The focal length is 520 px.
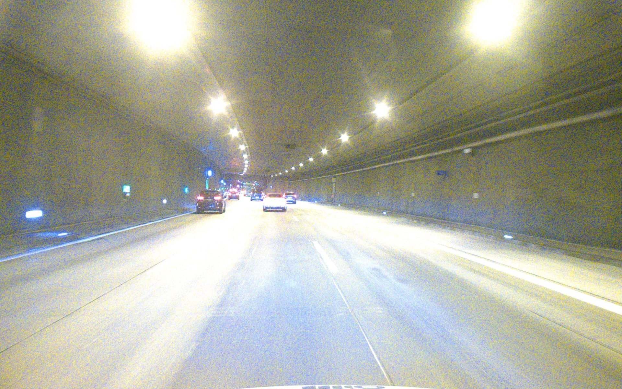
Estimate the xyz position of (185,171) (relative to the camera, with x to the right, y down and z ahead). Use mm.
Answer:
(-11178, -1610, 44877)

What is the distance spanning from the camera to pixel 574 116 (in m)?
14.8

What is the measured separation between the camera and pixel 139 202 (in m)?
28.7

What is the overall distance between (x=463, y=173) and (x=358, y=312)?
19240 mm

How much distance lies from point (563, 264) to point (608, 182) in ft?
12.0

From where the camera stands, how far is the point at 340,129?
30.2m

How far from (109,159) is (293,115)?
8.71m

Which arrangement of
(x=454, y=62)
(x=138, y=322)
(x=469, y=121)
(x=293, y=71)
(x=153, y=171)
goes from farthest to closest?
(x=153, y=171) > (x=469, y=121) > (x=293, y=71) > (x=454, y=62) > (x=138, y=322)

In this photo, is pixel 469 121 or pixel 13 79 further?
pixel 469 121

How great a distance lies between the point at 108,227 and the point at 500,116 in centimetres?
1531

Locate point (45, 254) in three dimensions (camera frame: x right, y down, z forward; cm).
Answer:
(-639, 141, 1234)

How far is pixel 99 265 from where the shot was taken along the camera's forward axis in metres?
10.7

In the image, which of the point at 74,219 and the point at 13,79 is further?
the point at 74,219

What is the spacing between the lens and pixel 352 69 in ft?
50.8

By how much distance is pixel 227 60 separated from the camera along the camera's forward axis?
15270 millimetres

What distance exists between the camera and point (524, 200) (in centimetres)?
1832

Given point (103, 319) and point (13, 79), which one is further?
point (13, 79)

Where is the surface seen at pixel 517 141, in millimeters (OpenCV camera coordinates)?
(7338, -1734, 19066)

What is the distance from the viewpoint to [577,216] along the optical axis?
49.4ft

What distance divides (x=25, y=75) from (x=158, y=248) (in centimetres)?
653

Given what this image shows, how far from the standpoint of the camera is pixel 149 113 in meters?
26.6

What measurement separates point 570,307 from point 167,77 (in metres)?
14.8

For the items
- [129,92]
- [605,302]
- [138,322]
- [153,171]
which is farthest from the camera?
[153,171]
